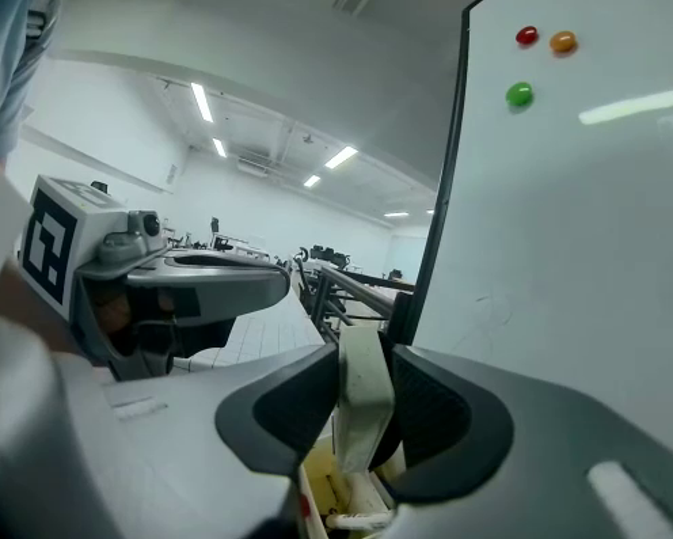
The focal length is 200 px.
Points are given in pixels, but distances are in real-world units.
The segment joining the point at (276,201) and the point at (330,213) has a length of 1.50 m.
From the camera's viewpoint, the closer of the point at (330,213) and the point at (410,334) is the point at (410,334).
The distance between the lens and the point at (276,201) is 5.34 m.
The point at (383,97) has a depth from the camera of 1.54 m.
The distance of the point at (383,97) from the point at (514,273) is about 2.19 m.
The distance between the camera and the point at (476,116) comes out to 0.16 m.
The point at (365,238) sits 5.62 m from the camera.
